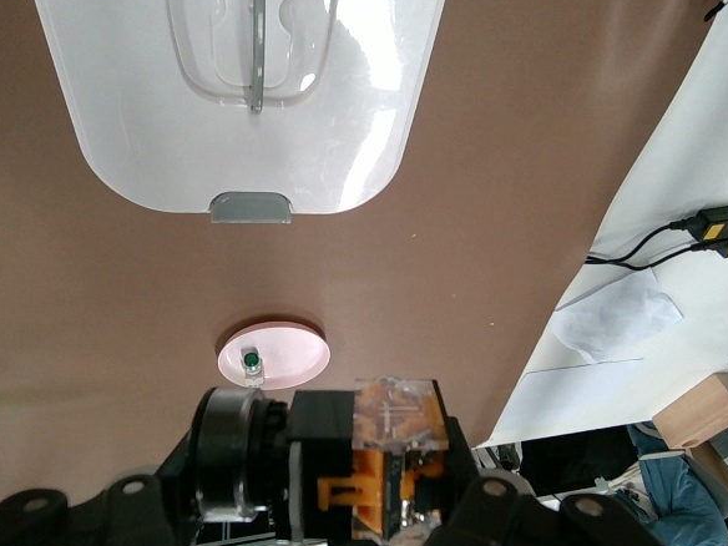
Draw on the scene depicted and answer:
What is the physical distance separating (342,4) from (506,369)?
86.5cm

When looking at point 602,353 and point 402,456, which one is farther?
point 602,353

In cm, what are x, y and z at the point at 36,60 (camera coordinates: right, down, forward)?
(-28.7, -18.7, 41.5)

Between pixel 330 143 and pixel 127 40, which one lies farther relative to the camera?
pixel 330 143

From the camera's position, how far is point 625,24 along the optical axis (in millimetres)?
493

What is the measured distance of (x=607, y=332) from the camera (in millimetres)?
961

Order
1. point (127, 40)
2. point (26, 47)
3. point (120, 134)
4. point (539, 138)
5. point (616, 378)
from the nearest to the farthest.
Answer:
point (127, 40) → point (120, 134) → point (26, 47) → point (539, 138) → point (616, 378)

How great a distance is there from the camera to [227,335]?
0.756 meters

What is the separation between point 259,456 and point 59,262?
1.928ft

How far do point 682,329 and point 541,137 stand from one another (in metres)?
0.714

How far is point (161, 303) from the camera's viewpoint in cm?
67.5

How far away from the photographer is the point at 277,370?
83.8cm

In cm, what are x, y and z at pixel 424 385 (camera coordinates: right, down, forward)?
(1.8, 3.3, 14.3)

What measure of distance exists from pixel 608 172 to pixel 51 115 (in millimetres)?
652

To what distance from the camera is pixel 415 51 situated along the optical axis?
32.1cm

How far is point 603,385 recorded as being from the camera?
1.183 metres

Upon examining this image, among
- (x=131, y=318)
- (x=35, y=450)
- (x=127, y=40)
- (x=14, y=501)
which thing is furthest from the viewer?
(x=35, y=450)

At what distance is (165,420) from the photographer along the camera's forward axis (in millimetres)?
918

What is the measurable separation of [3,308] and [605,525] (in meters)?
0.746

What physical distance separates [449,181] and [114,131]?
39.6 centimetres

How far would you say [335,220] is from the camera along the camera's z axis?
0.618 metres

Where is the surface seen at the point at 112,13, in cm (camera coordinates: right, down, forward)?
(-14.5, -15.0, 27.3)
